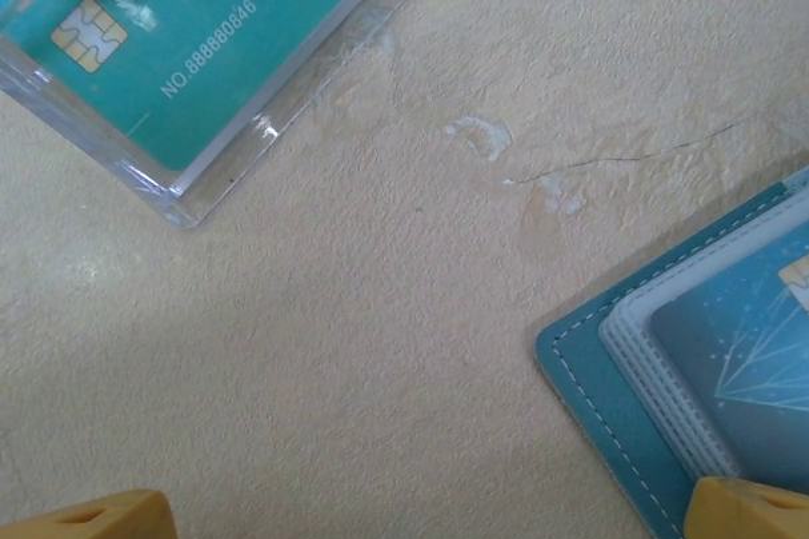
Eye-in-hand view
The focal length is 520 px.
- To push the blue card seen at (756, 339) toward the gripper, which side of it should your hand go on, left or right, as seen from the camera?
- Right
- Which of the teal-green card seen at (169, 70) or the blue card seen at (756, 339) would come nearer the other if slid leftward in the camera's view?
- The blue card
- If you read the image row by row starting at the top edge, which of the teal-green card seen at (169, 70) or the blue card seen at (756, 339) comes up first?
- The teal-green card
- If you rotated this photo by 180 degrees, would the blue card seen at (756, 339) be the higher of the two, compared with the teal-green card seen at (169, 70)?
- Yes
